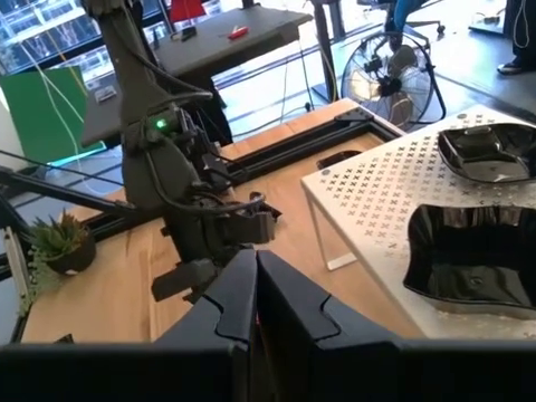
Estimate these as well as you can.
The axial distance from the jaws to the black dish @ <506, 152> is 21.9 cm.
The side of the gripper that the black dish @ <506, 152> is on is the right.
